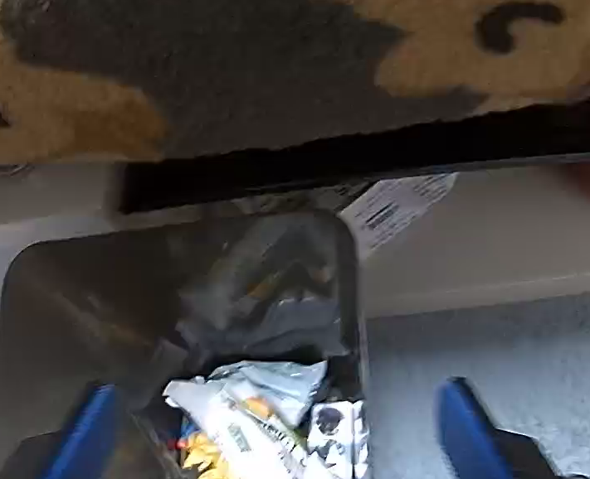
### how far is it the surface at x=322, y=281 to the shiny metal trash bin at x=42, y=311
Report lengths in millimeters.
Estimated: 144 millimeters.

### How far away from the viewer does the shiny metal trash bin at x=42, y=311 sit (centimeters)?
23.9 centimeters from the camera.

